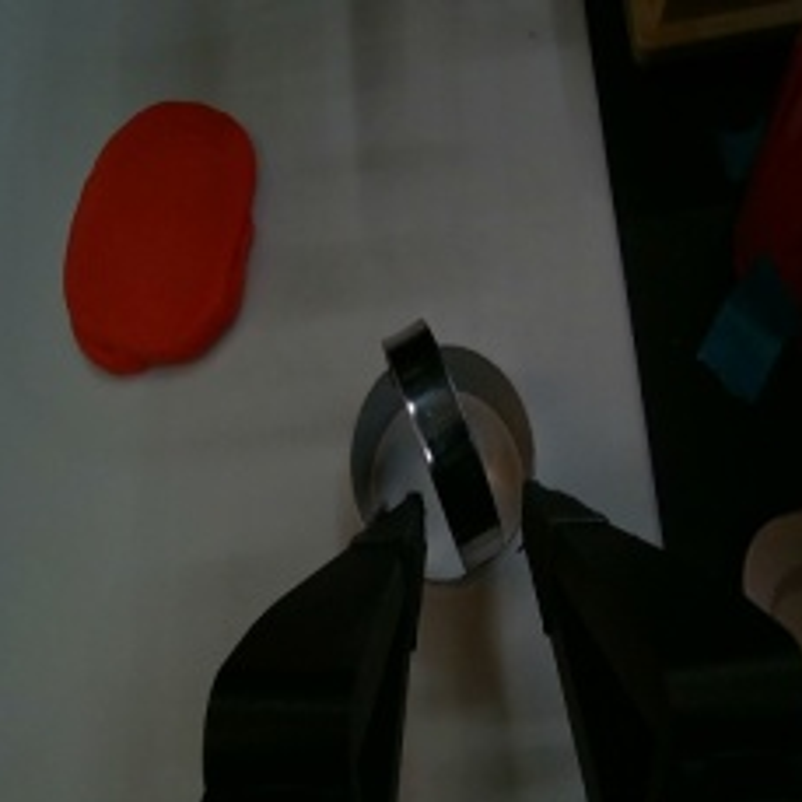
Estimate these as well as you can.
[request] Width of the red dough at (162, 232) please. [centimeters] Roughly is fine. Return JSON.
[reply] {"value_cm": 7}
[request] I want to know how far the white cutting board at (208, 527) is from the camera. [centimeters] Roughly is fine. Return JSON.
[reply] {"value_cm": 20}
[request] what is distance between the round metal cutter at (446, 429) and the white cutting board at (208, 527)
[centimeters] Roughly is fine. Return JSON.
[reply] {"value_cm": 11}
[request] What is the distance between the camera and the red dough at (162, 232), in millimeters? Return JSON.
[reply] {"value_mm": 210}
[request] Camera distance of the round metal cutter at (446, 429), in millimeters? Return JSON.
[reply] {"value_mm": 131}
